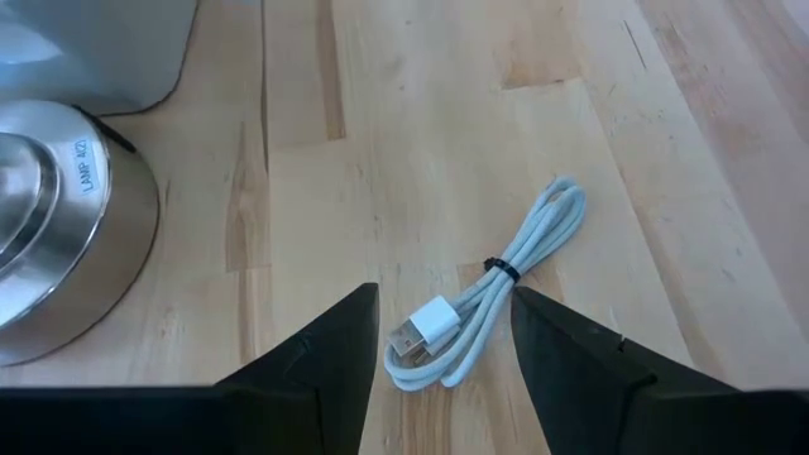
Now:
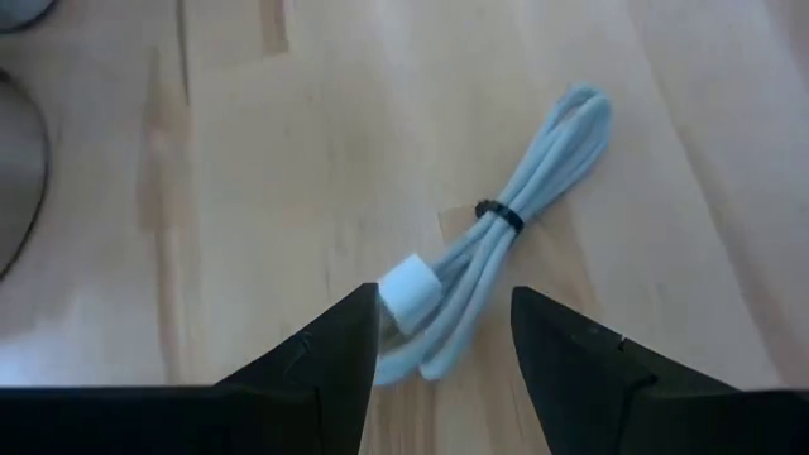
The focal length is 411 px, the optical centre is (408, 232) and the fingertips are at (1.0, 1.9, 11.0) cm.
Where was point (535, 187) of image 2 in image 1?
[528, 250]
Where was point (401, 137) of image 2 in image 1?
[428, 207]
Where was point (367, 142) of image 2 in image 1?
[403, 210]
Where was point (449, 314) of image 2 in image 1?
[464, 340]
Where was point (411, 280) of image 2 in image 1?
[436, 314]
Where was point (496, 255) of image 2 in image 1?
[499, 299]
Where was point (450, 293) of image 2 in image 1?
[465, 325]
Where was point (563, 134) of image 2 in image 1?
[549, 212]
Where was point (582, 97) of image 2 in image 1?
[563, 186]
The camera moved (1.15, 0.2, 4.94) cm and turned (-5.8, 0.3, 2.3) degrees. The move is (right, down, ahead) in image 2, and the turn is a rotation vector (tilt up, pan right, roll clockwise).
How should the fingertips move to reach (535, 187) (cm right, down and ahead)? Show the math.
In image 1: (528, 250)
Lens distortion: small
With the camera's turn undone = (528, 250) rotated by (5.8, -0.3, -2.3) degrees = (526, 204)
Parallax in y = 204 - 187 = 17 px
Pixels from centre = 204 - 232 = -28 px
Depth = (focal length * move down - pixels from centre * move ahead) / parallax = (411 * 0.2 - (-28) * 4.94) / 17 = (82.2 - (-138.32)) / 17 = 220.52 / 17 = 13.0 cm
Right of the camera = (x - centre x) * depth / focal length = (535 - 408) * 13.0 / 411 = 4.0 cm
Down from the camera = (y - centre y) * depth / focal length = (187 - 232) * 13.0 / 411 = -1.4 cm
From the fingertips = (right, down, depth) - fingertips = (4.0, -1.4, 13.0) - (1.0, 1.9, 11.0) = (3.0, -3.3, 2.0) cm
Between the fingers? no
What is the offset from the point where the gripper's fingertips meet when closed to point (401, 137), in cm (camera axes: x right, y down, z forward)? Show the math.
In image 1: (428, 207)
Lens distortion: small
With the camera's turn undone = (428, 207) rotated by (5.8, -0.3, -2.3) degrees = (424, 164)
Parallax in y = 164 - 137 = 27 px
Pixels from centre = 164 - 232 = -68 px
Depth = (focal length * move down - pixels from centre * move ahead) / parallax = (411 * 0.2 - (-68) * 4.94) / 27 = (82.2 - (-335.92)) / 27 = 418.12 / 27 = 15.5 cm
Right of the camera = (x - centre x) * depth / focal length = (401 - 408) * 15.5 / 411 = -0.3 cm
Down from the camera = (y - centre y) * depth / focal length = (137 - 232) * 15.5 / 411 = -3.6 cm
From the fingertips = (right, down, depth) - fingertips = (-0.3, -3.6, 15.5) - (1.0, 1.9, 11.0) = (-1.3, -5.5, 4.5) cm
Between the fingers? no
